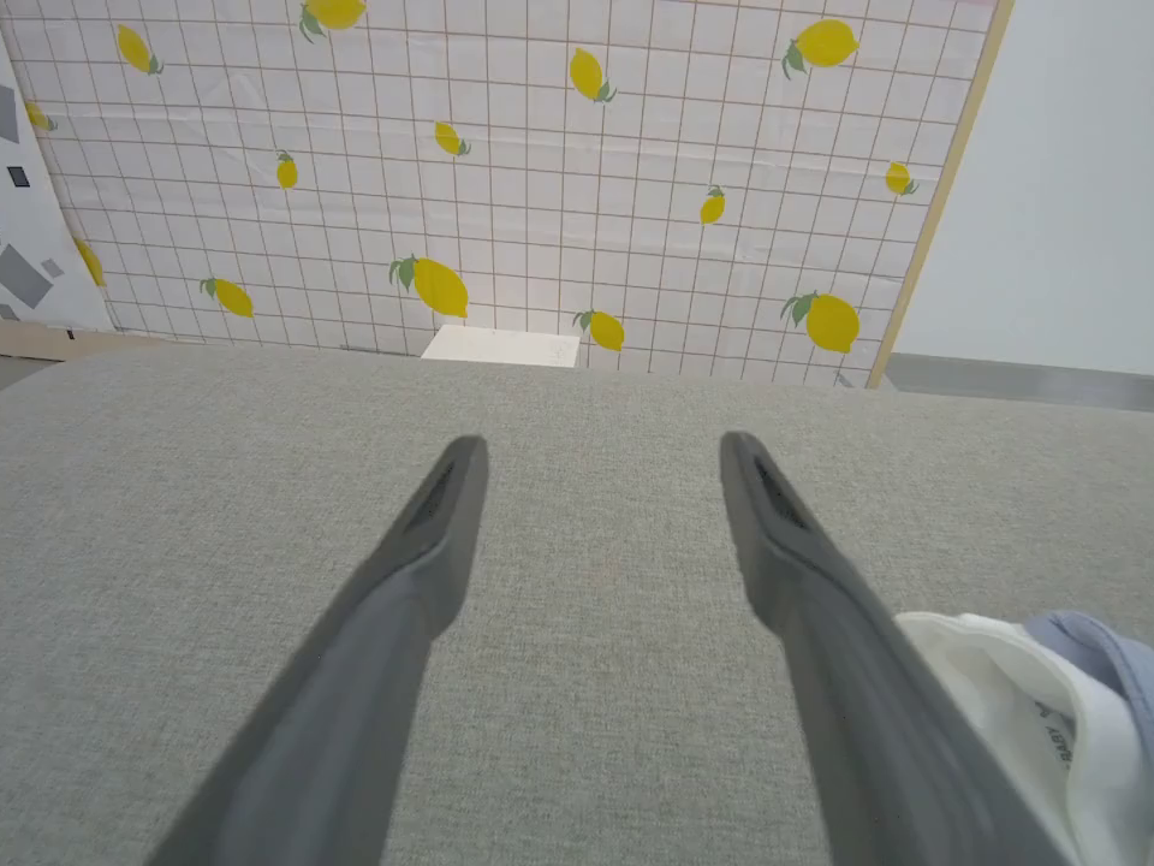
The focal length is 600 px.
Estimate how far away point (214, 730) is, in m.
0.179
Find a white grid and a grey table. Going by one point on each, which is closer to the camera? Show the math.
White grid: at (535, 158), depth ≈ 73.2 cm
Grey table: at (114, 540), depth ≈ 24.2 cm
Compare the depths: 24.2 < 73.2
Answer: grey table
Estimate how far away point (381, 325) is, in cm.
88.1
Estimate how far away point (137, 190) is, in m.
0.794
